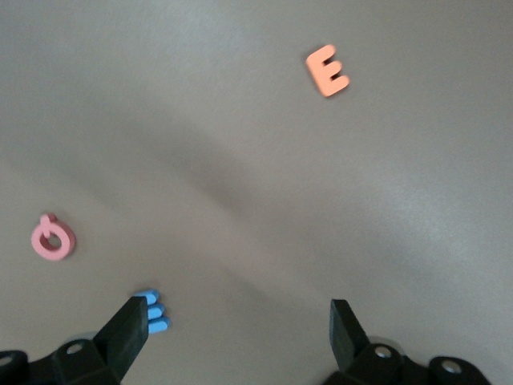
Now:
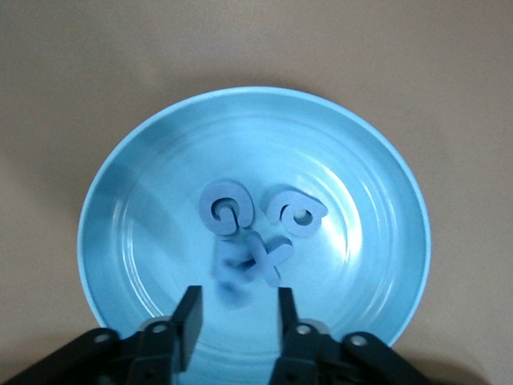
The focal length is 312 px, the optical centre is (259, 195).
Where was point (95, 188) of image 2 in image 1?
out of view
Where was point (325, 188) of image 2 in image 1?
out of view
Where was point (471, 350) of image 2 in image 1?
out of view
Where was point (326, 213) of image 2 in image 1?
out of view
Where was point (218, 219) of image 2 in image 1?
out of view
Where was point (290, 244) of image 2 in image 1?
out of view
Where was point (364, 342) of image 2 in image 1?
on the gripper
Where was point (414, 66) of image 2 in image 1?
[466, 332]
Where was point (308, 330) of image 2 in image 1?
on the gripper
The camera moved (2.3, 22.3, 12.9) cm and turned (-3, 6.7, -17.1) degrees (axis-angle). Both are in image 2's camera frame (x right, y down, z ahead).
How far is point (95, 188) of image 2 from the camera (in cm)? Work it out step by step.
Match in image 1: out of view, so can't triangulate
Estimated depth: about 15.9 cm
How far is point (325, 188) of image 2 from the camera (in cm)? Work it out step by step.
Match in image 1: out of view, so can't triangulate
Estimated depth: about 18.1 cm
